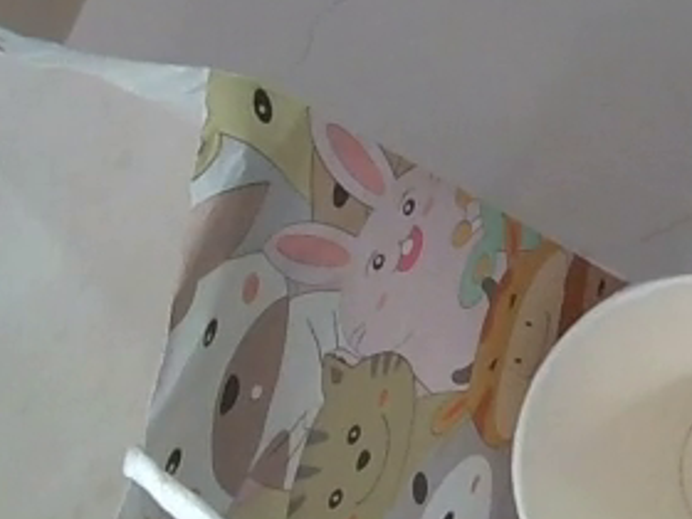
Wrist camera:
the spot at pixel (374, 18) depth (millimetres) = 474
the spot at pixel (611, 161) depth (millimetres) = 392
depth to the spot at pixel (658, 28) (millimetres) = 392
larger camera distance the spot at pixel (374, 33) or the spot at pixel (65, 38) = spot at pixel (65, 38)
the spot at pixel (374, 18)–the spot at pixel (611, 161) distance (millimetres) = 147
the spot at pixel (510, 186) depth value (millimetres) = 415
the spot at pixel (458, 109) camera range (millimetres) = 437
